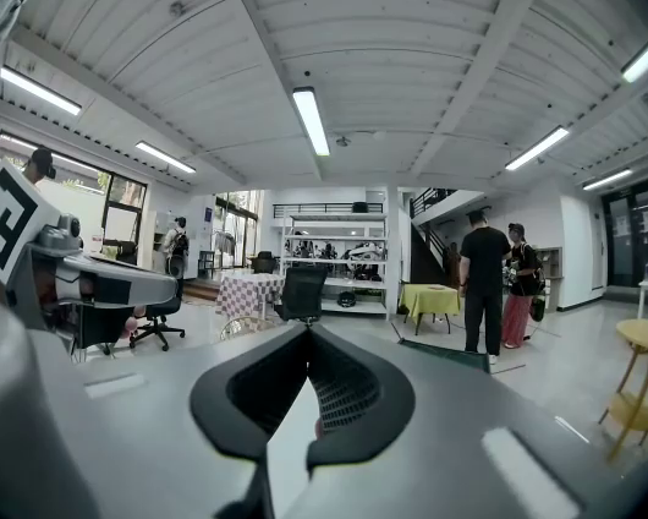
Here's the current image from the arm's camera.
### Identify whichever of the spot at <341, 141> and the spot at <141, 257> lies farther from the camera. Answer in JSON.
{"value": "spot at <141, 257>"}

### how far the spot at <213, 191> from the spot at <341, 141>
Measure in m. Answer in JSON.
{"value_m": 3.82}

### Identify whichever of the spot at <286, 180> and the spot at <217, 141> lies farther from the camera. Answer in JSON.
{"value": "spot at <286, 180>"}

